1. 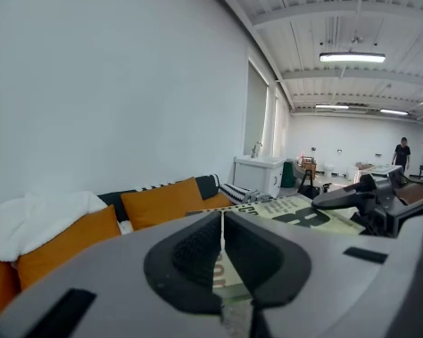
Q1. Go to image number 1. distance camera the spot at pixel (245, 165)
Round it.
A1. 137 centimetres

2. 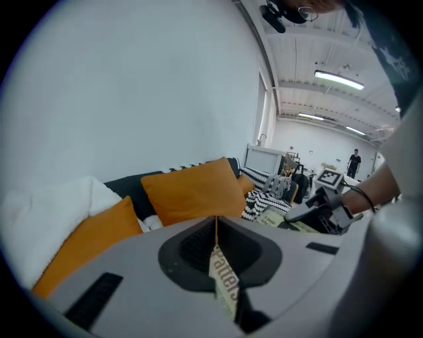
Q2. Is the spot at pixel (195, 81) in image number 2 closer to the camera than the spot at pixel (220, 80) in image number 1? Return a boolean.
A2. true

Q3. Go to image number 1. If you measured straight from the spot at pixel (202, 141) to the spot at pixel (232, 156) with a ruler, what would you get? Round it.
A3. 41 centimetres

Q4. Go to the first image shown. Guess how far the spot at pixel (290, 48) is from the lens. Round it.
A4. 157 centimetres

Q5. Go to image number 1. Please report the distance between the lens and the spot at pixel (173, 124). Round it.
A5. 53 centimetres

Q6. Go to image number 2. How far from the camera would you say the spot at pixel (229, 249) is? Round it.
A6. 8 centimetres

